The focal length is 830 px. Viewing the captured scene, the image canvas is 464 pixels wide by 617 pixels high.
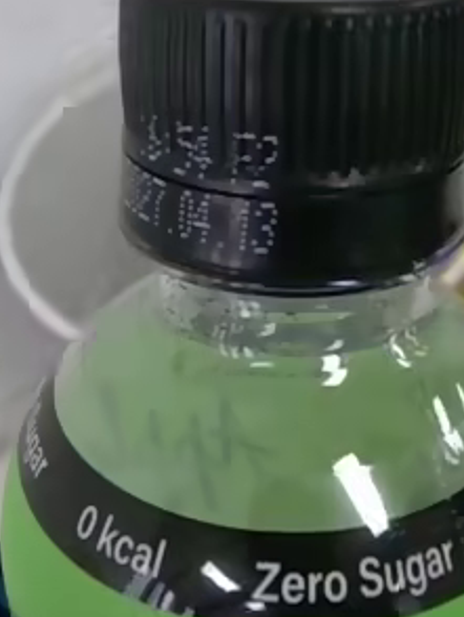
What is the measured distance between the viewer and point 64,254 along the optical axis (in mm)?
400

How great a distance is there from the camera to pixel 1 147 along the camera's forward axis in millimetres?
393

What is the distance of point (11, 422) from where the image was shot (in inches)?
20.31

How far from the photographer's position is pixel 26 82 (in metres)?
0.38

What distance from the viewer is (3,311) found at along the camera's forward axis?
0.45m

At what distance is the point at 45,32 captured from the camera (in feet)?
1.22
